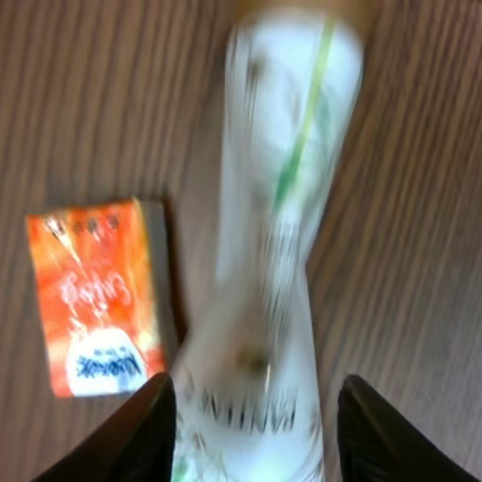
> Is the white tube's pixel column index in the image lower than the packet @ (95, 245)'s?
no
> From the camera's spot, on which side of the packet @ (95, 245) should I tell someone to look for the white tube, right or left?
right
